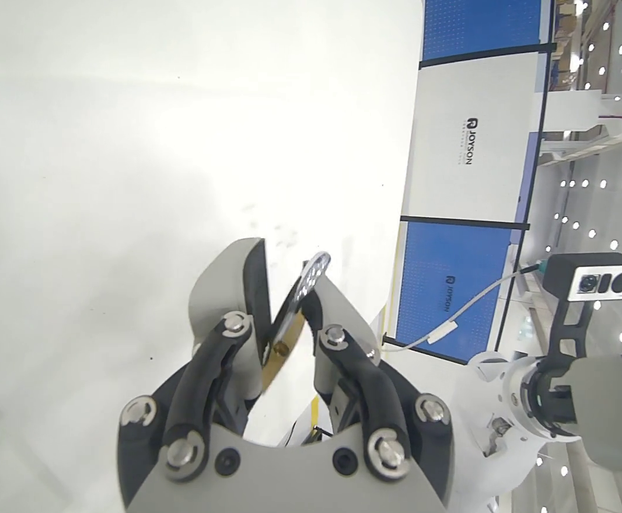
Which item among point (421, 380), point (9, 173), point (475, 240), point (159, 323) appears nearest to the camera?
point (9, 173)

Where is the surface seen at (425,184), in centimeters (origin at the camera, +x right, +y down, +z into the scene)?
(108.6, -68.9, 273.6)

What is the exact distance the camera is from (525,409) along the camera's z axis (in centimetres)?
25.0

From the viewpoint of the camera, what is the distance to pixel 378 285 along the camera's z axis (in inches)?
21.93

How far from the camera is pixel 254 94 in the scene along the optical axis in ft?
0.595

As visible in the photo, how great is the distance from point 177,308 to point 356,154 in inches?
10.96

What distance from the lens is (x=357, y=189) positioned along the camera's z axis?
1.203ft

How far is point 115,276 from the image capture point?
124 mm

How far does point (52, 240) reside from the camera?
100 mm

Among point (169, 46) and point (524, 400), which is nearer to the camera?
point (169, 46)

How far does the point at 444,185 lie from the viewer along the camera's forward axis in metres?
2.647

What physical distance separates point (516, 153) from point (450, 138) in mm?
528

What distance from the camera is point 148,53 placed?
4.74 inches

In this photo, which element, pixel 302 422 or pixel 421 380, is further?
pixel 421 380

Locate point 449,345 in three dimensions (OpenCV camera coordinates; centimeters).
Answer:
(148.5, 95.6, 300.0)

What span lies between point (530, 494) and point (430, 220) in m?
4.393

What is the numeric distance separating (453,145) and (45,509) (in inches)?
117.89
